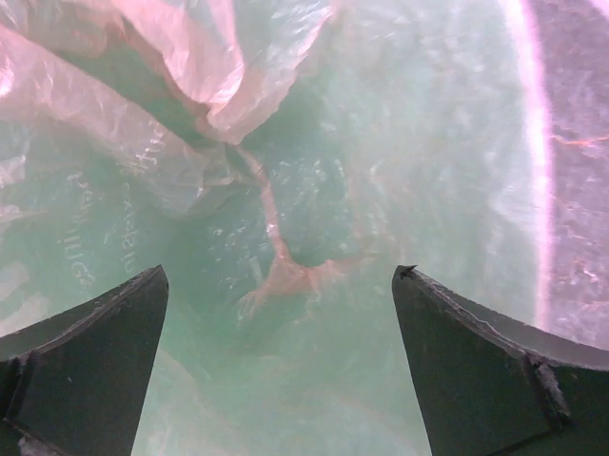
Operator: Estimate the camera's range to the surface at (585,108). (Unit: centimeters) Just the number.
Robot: 45.0
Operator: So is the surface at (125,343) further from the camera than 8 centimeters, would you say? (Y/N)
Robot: Y
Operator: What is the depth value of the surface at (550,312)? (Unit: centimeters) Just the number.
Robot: 45.9
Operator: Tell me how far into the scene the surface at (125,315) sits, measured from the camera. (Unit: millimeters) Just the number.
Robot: 107
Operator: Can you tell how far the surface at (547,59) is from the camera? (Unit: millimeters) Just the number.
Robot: 436
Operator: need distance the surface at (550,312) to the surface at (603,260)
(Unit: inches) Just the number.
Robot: 3.3
